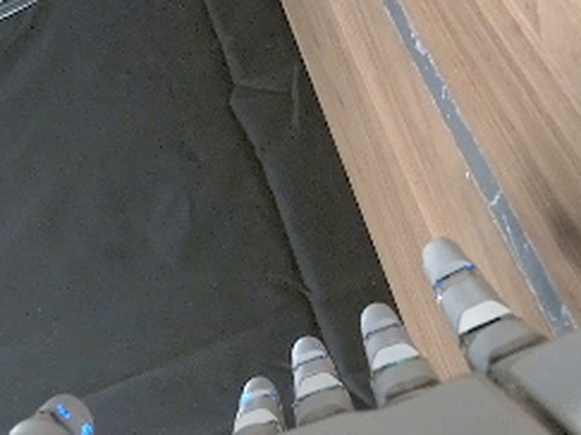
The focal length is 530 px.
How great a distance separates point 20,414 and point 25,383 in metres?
0.031

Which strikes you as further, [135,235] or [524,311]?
[135,235]

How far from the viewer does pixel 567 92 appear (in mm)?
192

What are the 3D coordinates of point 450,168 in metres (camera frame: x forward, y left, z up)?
(0.304, -0.085, 0.022)

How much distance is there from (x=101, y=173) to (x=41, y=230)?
3.83 inches

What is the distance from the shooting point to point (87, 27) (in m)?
0.825

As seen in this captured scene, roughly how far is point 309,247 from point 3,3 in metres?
0.721

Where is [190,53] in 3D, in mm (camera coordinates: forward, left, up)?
(746, 141, 202)

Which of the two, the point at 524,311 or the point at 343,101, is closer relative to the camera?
the point at 524,311

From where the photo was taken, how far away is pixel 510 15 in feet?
0.705

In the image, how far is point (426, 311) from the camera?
1.374 feet

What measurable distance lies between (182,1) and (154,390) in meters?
0.550

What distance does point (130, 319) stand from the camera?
21.04 inches

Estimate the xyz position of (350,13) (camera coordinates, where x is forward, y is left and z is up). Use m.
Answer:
(0.428, -0.042, 0.139)

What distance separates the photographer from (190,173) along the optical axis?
2.067ft

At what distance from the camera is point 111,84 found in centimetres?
74.0

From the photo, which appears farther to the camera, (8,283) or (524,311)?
(8,283)

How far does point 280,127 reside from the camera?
647 millimetres

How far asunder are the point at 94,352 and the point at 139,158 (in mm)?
237

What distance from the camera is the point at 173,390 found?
1.595 ft

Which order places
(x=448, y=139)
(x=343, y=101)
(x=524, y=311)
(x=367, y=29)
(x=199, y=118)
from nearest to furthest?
(x=524, y=311) < (x=448, y=139) < (x=367, y=29) < (x=343, y=101) < (x=199, y=118)

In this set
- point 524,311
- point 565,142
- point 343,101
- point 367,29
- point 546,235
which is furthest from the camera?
point 343,101

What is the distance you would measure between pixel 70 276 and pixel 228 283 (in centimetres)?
18.6
